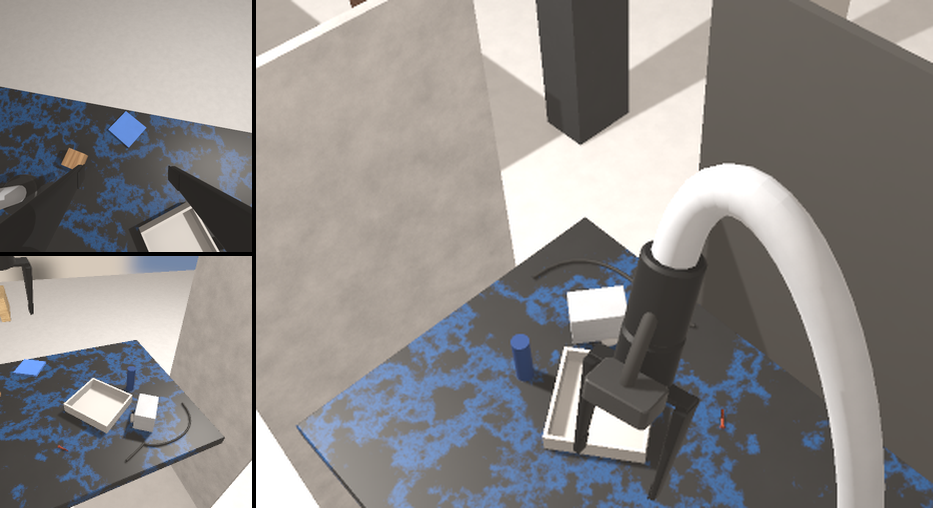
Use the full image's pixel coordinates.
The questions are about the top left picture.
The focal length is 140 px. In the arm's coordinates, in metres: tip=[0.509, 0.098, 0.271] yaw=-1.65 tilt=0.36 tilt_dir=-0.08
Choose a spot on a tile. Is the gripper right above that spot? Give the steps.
Tile: pixel (127, 128)
Going straight down, the gripper lands at: (119, 171)
Error right in the image: about 0.021 m
Error up in the image: about 0.117 m
Image right, in the arm's axes = (cos(yaw), sin(yaw)) = (cos(-1.65), sin(-1.65)) = (-0.079, -0.997)
Image up, in the arm's axes = (-sin(yaw), cos(yaw)) = (0.997, -0.079)
Move = error right * image right + error up * image up = 0.021 * (-0.079, -0.997) + 0.117 * (0.997, -0.079) = (0.115, -0.030) m
Target = tip + move = (0.509, 0.098) + (0.115, -0.030) = (0.624, 0.068) m
Length of the move = sqrt(0.115^2 + (-0.030)^2) = 0.119 m
Lined up (within 0.02 m)? 0.119 >= 0.02, so no
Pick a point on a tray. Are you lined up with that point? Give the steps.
Tray: pixel (178, 232)
Going straight down, the gripper lands at: (119, 171)
Error right in the image: about 0.134 m
Error up in the image: about -0.131 m
Image right, in the arm's axes = (cos(yaw), sin(yaw)) = (cos(-1.65), sin(-1.65)) = (-0.079, -0.997)
Image up, in the arm's axes = (-sin(yaw), cos(yaw)) = (0.997, -0.079)
Move = error right * image right + error up * image up = 0.134 * (-0.079, -0.997) + (-0.131) * (0.997, -0.079) = (-0.141, -0.123) m
Target = tip + move = (0.509, 0.098) + (-0.141, -0.123) = (0.368, -0.025) m
Length of the move = sqrt((-0.141)^2 + (-0.123)^2) = 0.187 m
Lined up (within 0.02 m)? 0.187 >= 0.02, so no
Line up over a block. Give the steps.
Block: pixel (73, 158)
Going straight down, the gripper lands at: (119, 171)
Error right in the image: about -0.114 m
Error up in the image: about 0.027 m
Image right, in the arm's axes = (cos(yaw), sin(yaw)) = (cos(-1.65), sin(-1.65)) = (-0.079, -0.997)
Image up, in the arm's axes = (-sin(yaw), cos(yaw)) = (0.997, -0.079)
Move = error right * image right + error up * image up = -0.114 * (-0.079, -0.997) + 0.027 * (0.997, -0.079) = (0.036, 0.112) m
Target = tip + move = (0.509, 0.098) + (0.036, 0.112) = (0.545, 0.210) m
Length of the move = sqrt(0.036^2 + 0.112^2) = 0.118 m
Lined up to begin with (within 0.02 m)? 0.118 >= 0.02, so no
